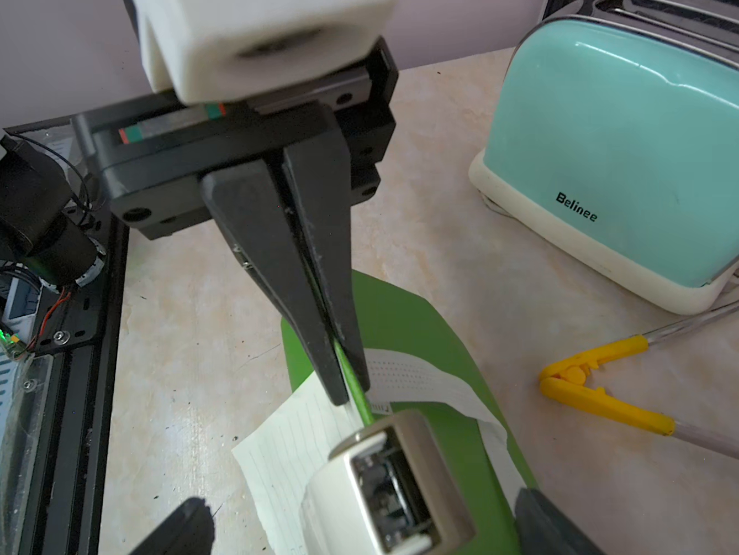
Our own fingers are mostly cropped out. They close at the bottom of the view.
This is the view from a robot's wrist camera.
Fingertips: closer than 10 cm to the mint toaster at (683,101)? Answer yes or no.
No.
